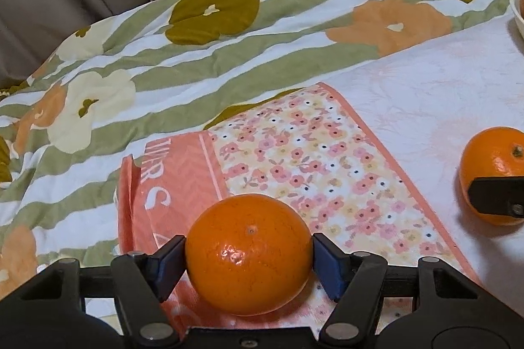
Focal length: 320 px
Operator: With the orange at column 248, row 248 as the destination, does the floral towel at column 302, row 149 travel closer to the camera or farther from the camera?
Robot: closer
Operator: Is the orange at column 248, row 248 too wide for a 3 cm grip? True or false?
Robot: true
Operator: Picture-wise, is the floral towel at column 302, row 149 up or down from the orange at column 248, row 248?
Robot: up
